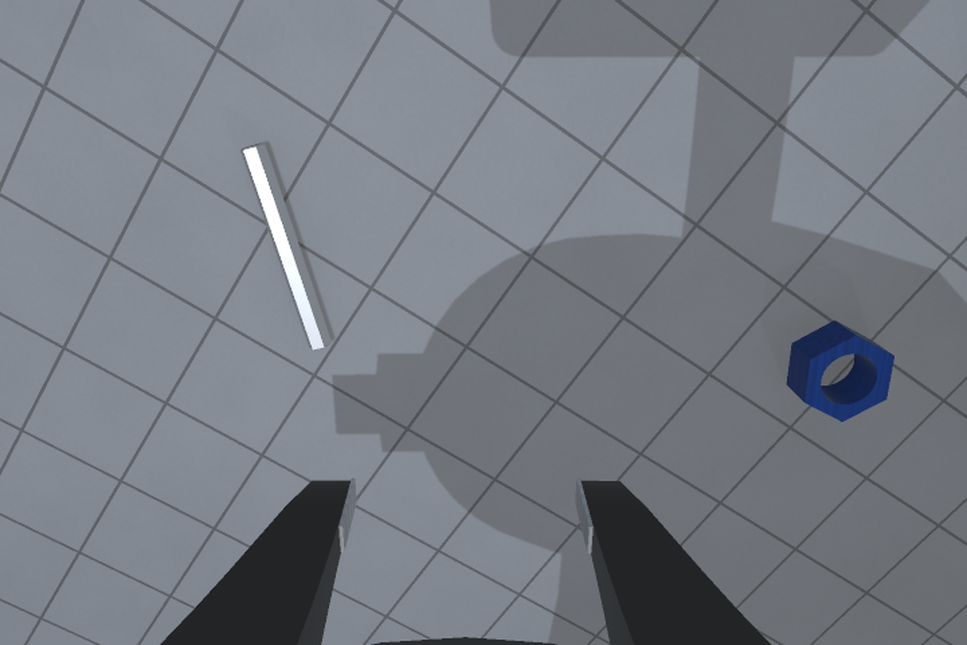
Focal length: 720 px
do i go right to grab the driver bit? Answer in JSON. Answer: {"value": false}
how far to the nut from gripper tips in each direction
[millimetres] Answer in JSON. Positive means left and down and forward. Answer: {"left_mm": -94, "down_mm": -2, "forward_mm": 42}
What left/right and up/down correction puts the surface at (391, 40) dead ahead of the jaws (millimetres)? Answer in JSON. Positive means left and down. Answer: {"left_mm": 16, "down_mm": -79}
